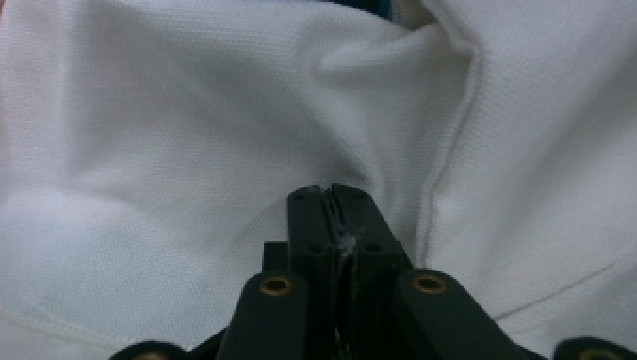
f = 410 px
Q1. Tell me the distance from the camera to point (x=112, y=332). Answer in centimeters. Answer in JSON.
A1. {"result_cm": 11.9}

Q2. How far away does point (x=566, y=293) sit from the point where this was shot (centimeters)? Answer in JSON.
A2. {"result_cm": 11.5}

Q3. Point (x=377, y=176) vs point (x=136, y=244): is the first one nearer the camera? Answer in JSON.
A3. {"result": true}

Q4. How far from the camera would you say point (x=400, y=213) is (centimeters)? Answer in JSON.
A4. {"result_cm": 12.1}

Q5. What's the depth to point (x=308, y=170) (centimeters)? Answer in JSON.
A5. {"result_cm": 13.1}

Q6. Estimate the distance between the camera and point (x=195, y=125). Answer in centimeters. Answer in JSON.
A6. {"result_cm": 13.6}

Q7. Please estimate how far point (x=400, y=213) lies from point (x=136, y=244). Answer in centimeters. Answer in JSON.
A7. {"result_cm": 9.2}

Q8. How much is the distance from point (x=308, y=170) to point (x=195, y=125) (centimeters)? Answer in JSON.
A8. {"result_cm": 4.1}

